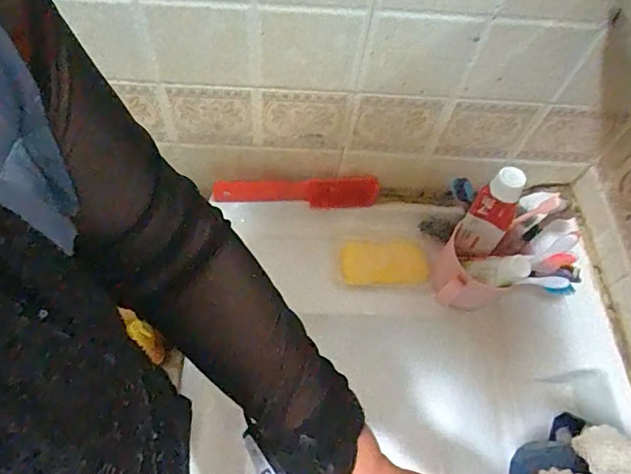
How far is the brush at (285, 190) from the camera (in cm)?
63.0
